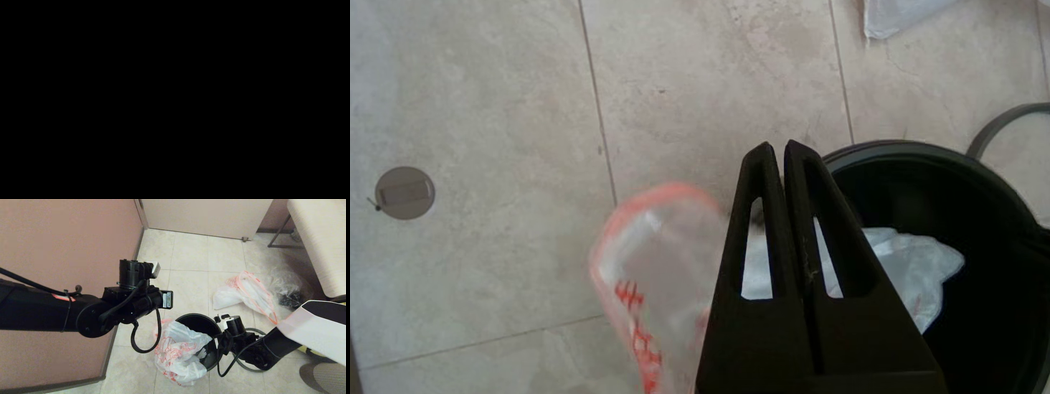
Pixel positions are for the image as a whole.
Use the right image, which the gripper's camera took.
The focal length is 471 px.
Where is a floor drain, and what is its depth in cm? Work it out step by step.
Position in the image: (405, 192)
Edges: (404, 219), (407, 166)
Size in the image = √((407 − 404)² + (219 − 166)²) = 53 px
Real size ≈ 6.0 cm
Depth = focal length × real size / size in the image = 471 × 6.0 / 53 = 53.3 cm
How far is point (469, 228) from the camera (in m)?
0.54
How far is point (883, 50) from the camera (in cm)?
62.6
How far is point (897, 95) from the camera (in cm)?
63.2
